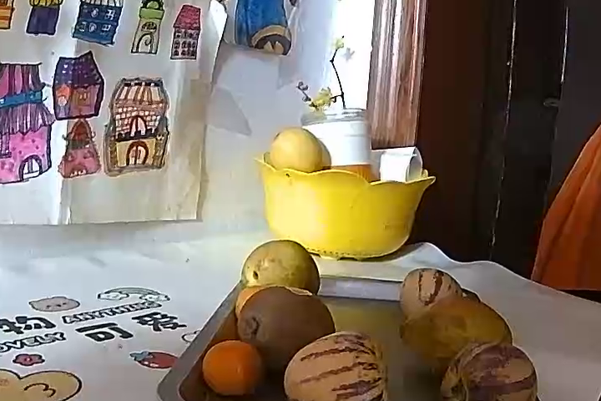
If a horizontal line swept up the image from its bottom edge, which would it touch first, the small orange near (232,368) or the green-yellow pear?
the small orange
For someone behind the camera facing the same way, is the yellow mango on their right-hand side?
yes
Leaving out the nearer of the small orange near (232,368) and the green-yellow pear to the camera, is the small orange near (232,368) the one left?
no
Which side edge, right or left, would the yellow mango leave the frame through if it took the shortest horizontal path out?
right
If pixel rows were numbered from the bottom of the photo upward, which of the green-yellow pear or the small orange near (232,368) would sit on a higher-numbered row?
the green-yellow pear
